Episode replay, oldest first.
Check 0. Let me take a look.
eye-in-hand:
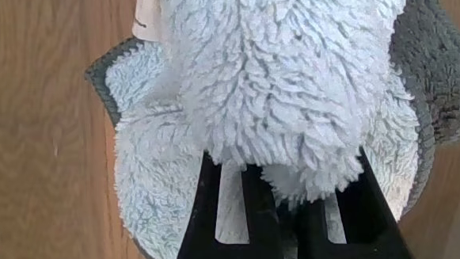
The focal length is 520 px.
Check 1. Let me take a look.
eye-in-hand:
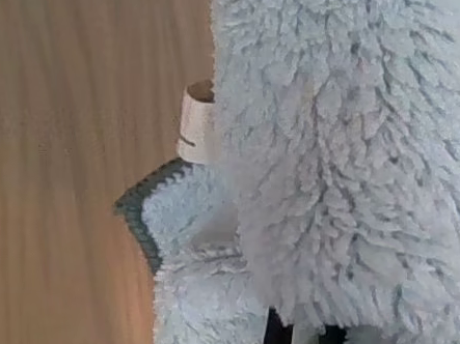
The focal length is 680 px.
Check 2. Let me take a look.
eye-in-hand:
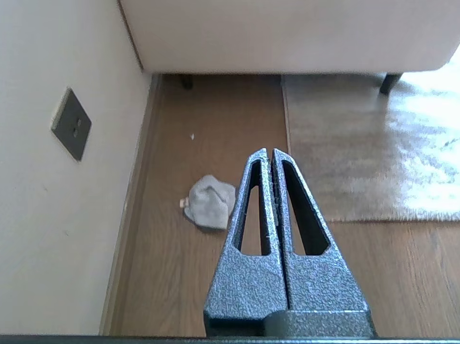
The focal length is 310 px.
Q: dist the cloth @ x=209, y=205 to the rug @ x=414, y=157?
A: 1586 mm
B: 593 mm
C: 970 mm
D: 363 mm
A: B
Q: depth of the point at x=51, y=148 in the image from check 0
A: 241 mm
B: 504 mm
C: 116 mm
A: B
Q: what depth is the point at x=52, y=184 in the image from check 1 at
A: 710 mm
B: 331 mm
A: B
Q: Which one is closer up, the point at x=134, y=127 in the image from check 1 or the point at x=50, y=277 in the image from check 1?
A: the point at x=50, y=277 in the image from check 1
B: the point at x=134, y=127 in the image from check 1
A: B
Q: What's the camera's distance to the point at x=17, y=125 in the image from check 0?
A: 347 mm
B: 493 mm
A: B
